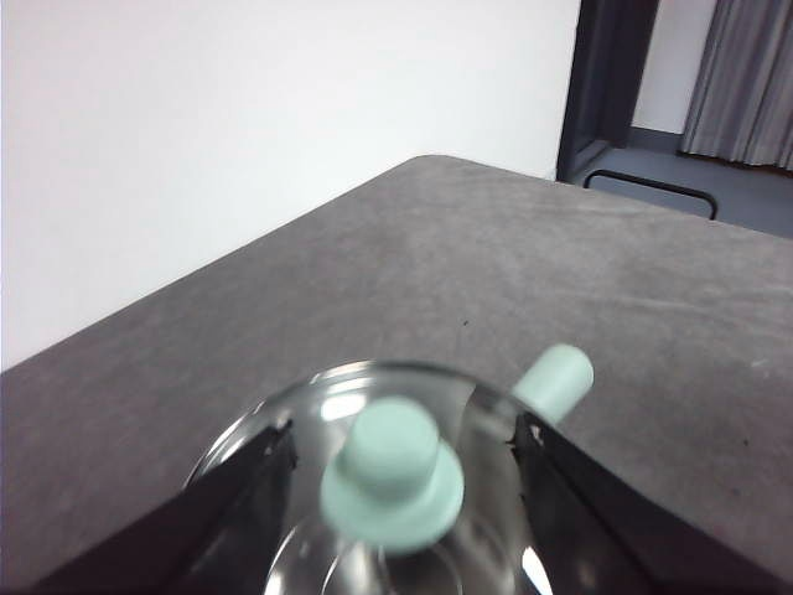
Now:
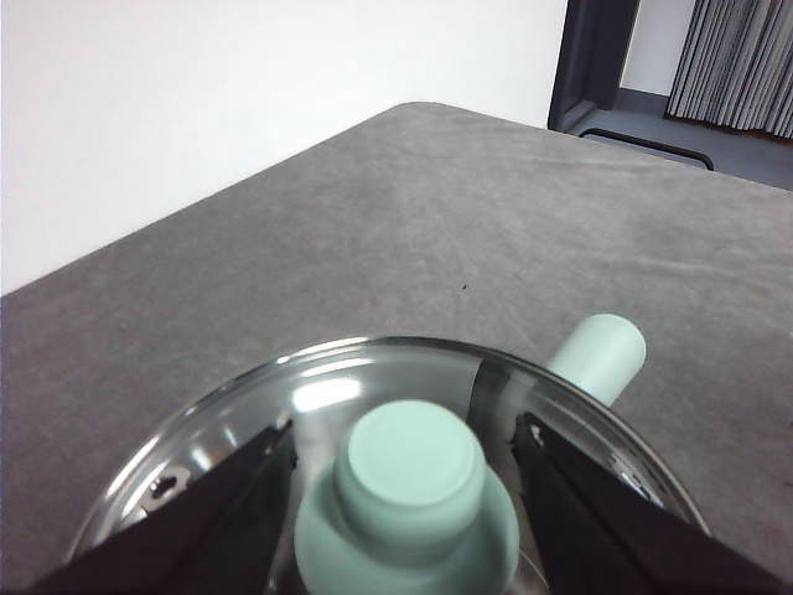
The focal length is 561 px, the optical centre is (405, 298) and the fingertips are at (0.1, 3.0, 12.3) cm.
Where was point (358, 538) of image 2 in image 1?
[359, 485]
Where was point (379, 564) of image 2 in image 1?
[372, 499]
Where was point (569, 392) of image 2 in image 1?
[520, 407]
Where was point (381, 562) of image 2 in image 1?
[373, 498]
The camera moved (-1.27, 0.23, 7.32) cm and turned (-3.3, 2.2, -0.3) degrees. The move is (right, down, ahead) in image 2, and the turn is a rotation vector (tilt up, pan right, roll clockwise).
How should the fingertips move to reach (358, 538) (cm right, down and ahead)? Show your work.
In image 1: (359, 485)
Lens distortion: small
With the camera's turn undone = (359, 485) rotated by (3.3, -2.2, 0.3) degrees = (337, 450)
Parallax in y = 450 - 538 = -88 px
Pixels from centre = 450 - 298 = 152 px
Depth = (focal length · move down - pixels from centre · move ahead) / parallax = (561 · 0.23 - 152 · 7.32) / (-88) = (129.03 - 1112.64) / (-88) = -983.61 / (-88) = 11.2 cm
Right of the camera = (x - centre x) · depth / focal length = (358 - 405) · 11.2 / 561 = -0.9 cm
Down from the camera = (y - centre y) · depth / focal length = (538 - 298) · 11.2 / 561 = 4.8 cm
From the fingertips = (right, down, depth) - fingertips = (-0.9, 4.8, 11.2) - (0.1, 3.0, 12.3) = (-1.0, 1.8, -1.1) cm
If I closed now, would that point be between the fingertips? maybe
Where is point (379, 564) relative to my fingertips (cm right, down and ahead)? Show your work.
In image 1: (372, 499)
Lens distortion: small
With the camera's turn undone = (372, 499) rotated by (3.3, -2.2, 0.3) degrees = (350, 464)
Parallax in y = 464 - 564 = -100 px
Pixels from centre = 464 - 298 = 166 px
Depth = (focal length · move down - pixels from centre · move ahead) / parallax = (561 · 0.23 - 166 · 7.32) / (-100) = (129.03 - 1215.12) / (-100) = -1086.09 / (-100) = 10.9 cm
Right of the camera = (x - centre x) · depth / focal length = (379 - 405) · 10.9 / 561 = -0.5 cm
Down from the camera = (y - centre y) · depth / focal length = (564 - 298) · 10.9 / 561 = 5.2 cm
From the fingertips = (right, down, depth) - fingertips = (-0.5, 5.2, 10.9) - (0.1, 3.0, 12.3) = (-0.6, 2.2, -1.4) cm
If I closed now, would that point be between the fingertips? maybe
